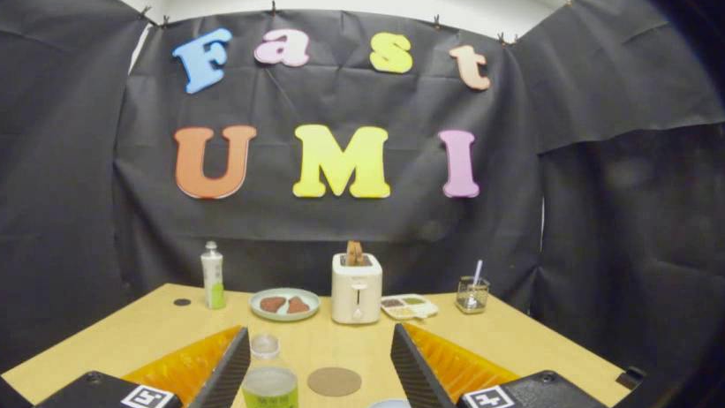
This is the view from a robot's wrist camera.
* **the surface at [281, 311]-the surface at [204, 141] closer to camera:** The surface at [281, 311]
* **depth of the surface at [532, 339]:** 50.7 cm
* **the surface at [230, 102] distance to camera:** 95.0 cm
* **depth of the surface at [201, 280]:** 87.0 cm
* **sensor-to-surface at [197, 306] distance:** 66.2 cm
